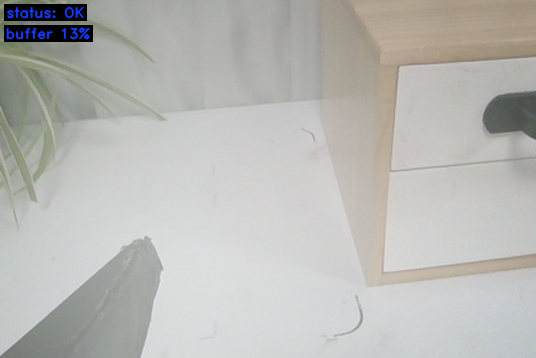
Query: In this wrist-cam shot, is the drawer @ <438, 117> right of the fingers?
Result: yep
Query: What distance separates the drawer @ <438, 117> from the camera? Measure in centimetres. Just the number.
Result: 33.1
